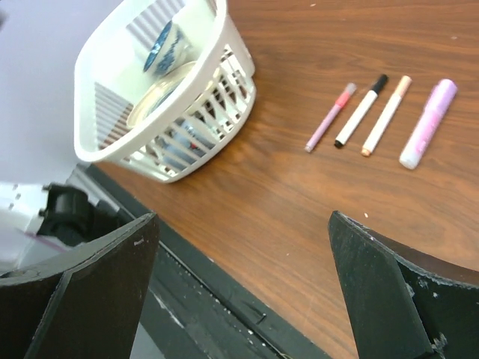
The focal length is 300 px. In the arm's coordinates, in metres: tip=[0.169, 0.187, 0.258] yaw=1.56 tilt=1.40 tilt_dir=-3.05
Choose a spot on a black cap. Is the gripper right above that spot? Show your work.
Black cap: pixel (383, 78)
Spot straight below the gripper: (352, 288)
Error right in the picture ≈ 0.091 m
Error up in the picture ≈ 0.271 m
Picture right, in the arm's axes = (cos(yaw), sin(yaw)) = (cos(1.56), sin(1.56)) = (0.011, 1.000)
Picture up, in the arm's axes = (-sin(yaw), cos(yaw)) = (-1.000, 0.011)
Move = error right · picture right + error up · picture up = 0.091 · (0.011, 1.000) + 0.271 · (-1.000, 0.011) = (-0.270, 0.094) m
Goal = tip + move = (0.169, 0.187) + (-0.270, 0.094) = (-0.101, 0.281) m
Length of the move = √((-0.270)² + 0.094²) = 0.286 m
Lined up (within 0.02 m)? 0.286 ≥ 0.02, so no
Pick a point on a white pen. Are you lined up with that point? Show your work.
White pen: pixel (385, 119)
Spot straight below the gripper: (352, 288)
Error right in the picture ≈ 0.079 m
Error up in the picture ≈ 0.204 m
Picture right, in the arm's axes = (cos(yaw), sin(yaw)) = (cos(1.56), sin(1.56)) = (0.011, 1.000)
Picture up, in the arm's axes = (-sin(yaw), cos(yaw)) = (-1.000, 0.011)
Move = error right · picture right + error up · picture up = 0.079 · (0.011, 1.000) + 0.204 · (-1.000, 0.011) = (-0.203, 0.081) m
Goal = tip + move = (0.169, 0.187) + (-0.203, 0.081) = (-0.034, 0.268) m
Length of the move = √((-0.203)² + 0.081²) = 0.219 m
Lined up (within 0.02 m)? 0.219 ≥ 0.02, so no
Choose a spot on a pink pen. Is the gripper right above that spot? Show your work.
Pink pen: pixel (443, 93)
Spot straight below the gripper: (352, 288)
Error right in the picture ≈ 0.147 m
Error up in the picture ≈ 0.207 m
Picture right, in the arm's axes = (cos(yaw), sin(yaw)) = (cos(1.56), sin(1.56)) = (0.011, 1.000)
Picture up, in the arm's axes = (-sin(yaw), cos(yaw)) = (-1.000, 0.011)
Move = error right · picture right + error up · picture up = 0.147 · (0.011, 1.000) + 0.207 · (-1.000, 0.011) = (-0.205, 0.149) m
Goal = tip + move = (0.169, 0.187) + (-0.205, 0.149) = (-0.036, 0.336) m
Length of the move = √((-0.205)² + 0.149²) = 0.253 m
Lined up (within 0.02 m)? 0.253 ≥ 0.02, so no
